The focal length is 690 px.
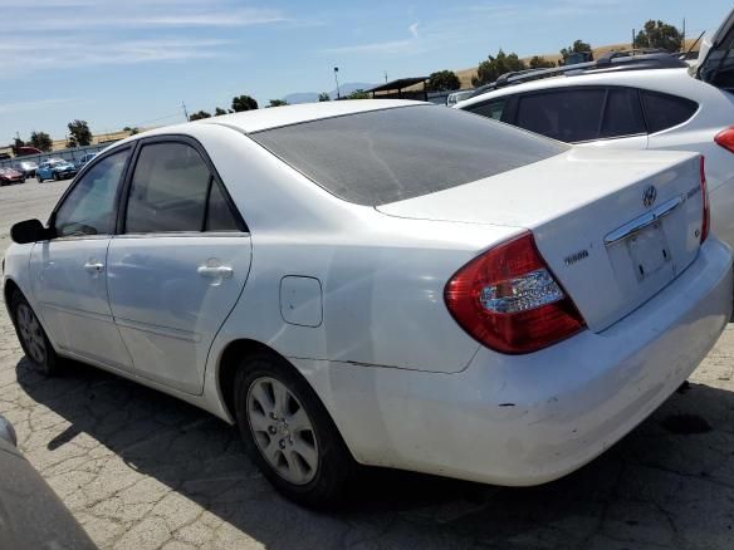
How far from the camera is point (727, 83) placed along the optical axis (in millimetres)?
4421

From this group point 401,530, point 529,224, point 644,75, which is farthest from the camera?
point 644,75

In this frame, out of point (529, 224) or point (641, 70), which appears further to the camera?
point (641, 70)

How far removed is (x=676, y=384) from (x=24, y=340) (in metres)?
4.41

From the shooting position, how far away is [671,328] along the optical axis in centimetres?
238

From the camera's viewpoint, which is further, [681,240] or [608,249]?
[681,240]

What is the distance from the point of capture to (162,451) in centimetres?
359

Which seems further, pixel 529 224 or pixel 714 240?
pixel 714 240

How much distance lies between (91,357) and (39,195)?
31476 millimetres

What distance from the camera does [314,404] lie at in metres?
2.54

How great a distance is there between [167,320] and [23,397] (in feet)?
7.11

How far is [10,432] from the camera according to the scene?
7.36ft

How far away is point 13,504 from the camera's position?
65.3 inches

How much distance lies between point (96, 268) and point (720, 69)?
4018mm

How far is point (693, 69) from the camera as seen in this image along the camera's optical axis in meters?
4.55

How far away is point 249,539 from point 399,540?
1.98 ft

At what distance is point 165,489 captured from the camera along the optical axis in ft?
10.5

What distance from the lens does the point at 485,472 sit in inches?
83.7

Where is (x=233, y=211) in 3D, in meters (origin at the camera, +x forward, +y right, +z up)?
(2.86, -0.55, 0.26)

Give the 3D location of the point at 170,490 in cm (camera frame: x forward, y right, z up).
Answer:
(320, -90, -99)

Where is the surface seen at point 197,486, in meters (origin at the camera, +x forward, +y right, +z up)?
(3.19, -0.78, -0.97)

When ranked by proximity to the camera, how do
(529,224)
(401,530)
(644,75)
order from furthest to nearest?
(644,75)
(401,530)
(529,224)

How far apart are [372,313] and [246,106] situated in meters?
60.4
